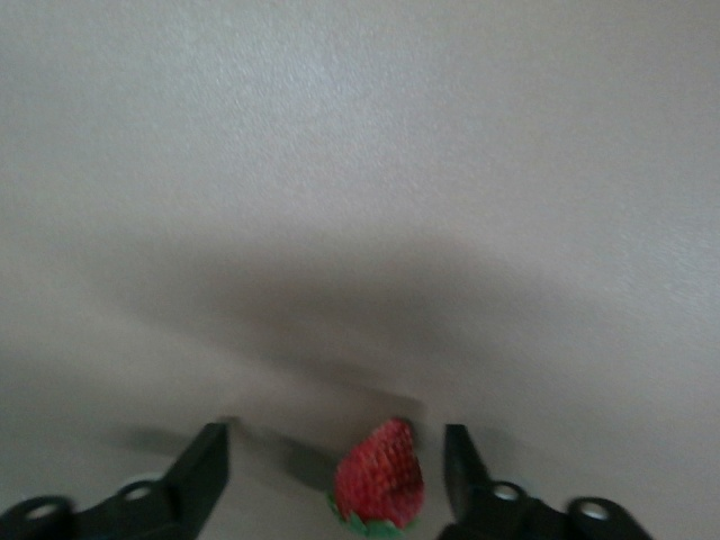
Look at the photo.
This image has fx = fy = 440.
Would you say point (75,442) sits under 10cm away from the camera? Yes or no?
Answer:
no
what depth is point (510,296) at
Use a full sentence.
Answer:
In this image, the depth of point (510,296) is roughly 14.9cm.
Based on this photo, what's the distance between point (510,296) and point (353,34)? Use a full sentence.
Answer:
Point (510,296) and point (353,34) are 9.8cm apart.
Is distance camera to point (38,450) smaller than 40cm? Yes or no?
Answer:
yes
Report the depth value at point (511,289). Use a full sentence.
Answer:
The depth of point (511,289) is 14.8cm.
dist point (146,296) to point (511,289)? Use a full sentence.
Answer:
Going straight from point (146,296) to point (511,289) covers 12.1cm.
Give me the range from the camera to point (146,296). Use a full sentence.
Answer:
The z-distance from the camera to point (146,296) is 14.2cm.
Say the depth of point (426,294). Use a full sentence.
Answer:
From where the picture was taken, point (426,294) is about 14.7cm away.
